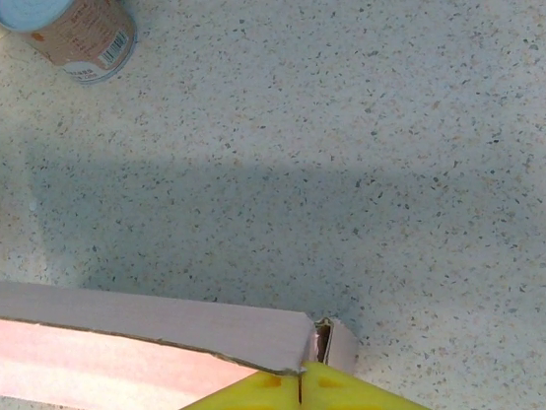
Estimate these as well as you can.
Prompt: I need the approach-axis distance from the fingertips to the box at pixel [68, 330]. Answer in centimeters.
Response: 1.6 centimeters.

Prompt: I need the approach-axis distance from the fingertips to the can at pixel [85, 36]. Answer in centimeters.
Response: 24.7 centimeters.

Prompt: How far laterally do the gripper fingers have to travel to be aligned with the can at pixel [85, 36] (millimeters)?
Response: Left: 157 millimeters.

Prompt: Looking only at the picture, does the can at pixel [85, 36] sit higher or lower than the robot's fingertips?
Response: Higher.

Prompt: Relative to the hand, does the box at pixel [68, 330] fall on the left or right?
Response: Left.

